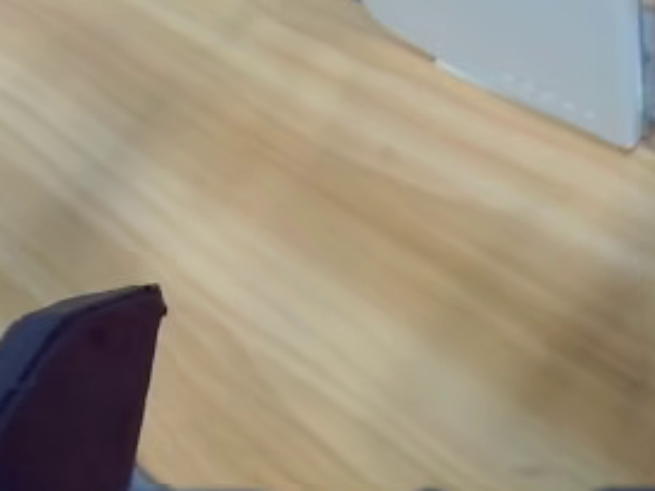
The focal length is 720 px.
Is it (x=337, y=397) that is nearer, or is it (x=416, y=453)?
(x=416, y=453)

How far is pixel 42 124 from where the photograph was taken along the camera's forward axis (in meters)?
0.52

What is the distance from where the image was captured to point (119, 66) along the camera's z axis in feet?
1.67

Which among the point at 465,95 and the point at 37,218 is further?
the point at 37,218

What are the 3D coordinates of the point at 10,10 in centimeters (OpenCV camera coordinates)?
(-22.7, -16.8, 57.9)

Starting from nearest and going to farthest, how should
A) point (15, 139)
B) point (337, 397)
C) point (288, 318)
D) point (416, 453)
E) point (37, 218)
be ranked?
point (416, 453), point (337, 397), point (288, 318), point (37, 218), point (15, 139)

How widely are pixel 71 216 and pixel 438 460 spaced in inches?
11.09

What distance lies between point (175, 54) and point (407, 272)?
230 mm

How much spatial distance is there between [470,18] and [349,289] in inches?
5.57

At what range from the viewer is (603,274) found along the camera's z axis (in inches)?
12.49

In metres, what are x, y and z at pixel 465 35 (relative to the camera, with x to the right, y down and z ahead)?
(0.067, -0.101, 0.354)

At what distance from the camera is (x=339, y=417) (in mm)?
344

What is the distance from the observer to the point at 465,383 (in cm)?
32.4

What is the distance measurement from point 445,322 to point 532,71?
12.4cm

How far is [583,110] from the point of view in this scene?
33.2cm

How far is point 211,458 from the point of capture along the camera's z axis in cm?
36.4

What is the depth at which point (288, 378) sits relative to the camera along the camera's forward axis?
14.33 inches

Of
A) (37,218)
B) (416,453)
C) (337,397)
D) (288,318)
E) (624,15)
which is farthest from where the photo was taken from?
(37,218)

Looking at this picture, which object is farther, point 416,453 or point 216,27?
point 216,27

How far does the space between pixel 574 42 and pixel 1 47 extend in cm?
43.3

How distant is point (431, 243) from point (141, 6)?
0.932ft

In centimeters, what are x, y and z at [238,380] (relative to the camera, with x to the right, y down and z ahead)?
(-4.6, 7.0, 37.6)

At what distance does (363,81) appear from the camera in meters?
0.42
